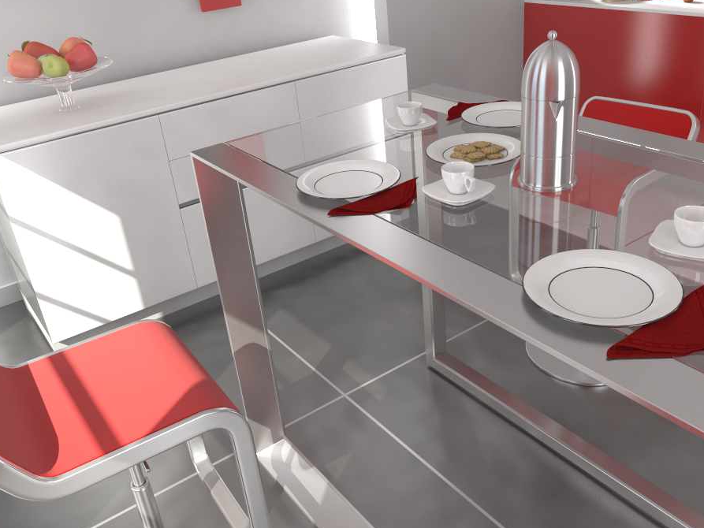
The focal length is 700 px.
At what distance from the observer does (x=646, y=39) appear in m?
3.61

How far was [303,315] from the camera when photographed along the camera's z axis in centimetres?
290

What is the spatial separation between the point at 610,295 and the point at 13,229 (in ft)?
7.17

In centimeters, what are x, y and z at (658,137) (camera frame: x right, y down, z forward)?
(67, -28, 152)

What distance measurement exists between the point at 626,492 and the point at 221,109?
198 cm

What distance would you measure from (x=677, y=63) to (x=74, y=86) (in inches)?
115

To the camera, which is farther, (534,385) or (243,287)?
(534,385)

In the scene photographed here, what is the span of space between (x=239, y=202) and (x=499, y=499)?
1087 mm

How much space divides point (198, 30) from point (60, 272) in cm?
137

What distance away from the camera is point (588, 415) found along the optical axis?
221 centimetres

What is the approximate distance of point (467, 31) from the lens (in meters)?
3.99

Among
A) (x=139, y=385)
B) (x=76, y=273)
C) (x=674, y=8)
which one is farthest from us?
(x=674, y=8)

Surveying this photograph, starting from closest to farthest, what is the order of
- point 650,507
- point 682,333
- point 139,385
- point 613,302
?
point 682,333 < point 613,302 < point 139,385 < point 650,507

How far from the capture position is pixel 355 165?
151 cm

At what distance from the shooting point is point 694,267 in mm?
1022

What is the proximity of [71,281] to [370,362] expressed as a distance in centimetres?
117

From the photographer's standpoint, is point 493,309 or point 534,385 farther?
point 534,385

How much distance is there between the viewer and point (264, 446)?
218 centimetres

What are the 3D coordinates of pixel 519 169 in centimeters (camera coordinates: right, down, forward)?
(34, -19, 143)

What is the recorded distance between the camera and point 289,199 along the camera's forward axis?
1.40 metres

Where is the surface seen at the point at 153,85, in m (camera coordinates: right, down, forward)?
(-0.84, -0.76, 2.97)

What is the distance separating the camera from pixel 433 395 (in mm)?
2375
